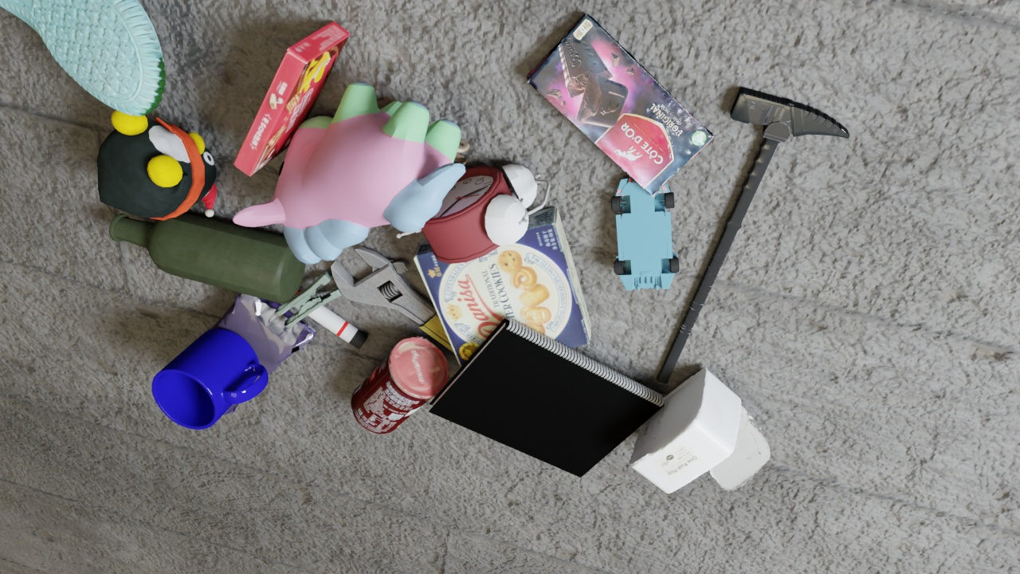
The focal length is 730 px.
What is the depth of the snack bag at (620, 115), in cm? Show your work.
Edges: (555, 45), (681, 167)
Physical size ≈ 14.9 cm
Size in the image = √((681 − 555)² + (167 − 45)²) = 175 px
Distance from the camera = focal length × physical size ÷ size in the image = 730 × 14.9 ÷ 175 = 62.2 cm
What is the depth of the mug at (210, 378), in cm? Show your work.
Edges: (164, 413), (252, 348)
Physical size ≈ 12.2 cm
Size in the image = √((252 − 164)² + (413 − 348)²) = 109 px
Distance from the camera = focal length × physical size ÷ size in the image = 730 × 12.2 ÷ 109 = 81.7 cm
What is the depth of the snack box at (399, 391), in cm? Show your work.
Edges: (437, 346), (362, 426)
Physical size ≈ 12.5 cm
Size in the image = √((437 − 362)² + (426 − 346)²) = 110 px
Distance from the camera = focal length × physical size ÷ size in the image = 730 × 12.5 ÷ 110 = 83.0 cm
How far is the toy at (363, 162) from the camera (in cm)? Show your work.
Edges: (417, 102), (300, 262)
Physical size ≈ 17.5 cm
Size in the image = √((417 − 300)² + (262 − 102)²) = 198 px
Distance from the camera = focal length × physical size ÷ size in the image = 730 × 17.5 ÷ 198 = 64.5 cm
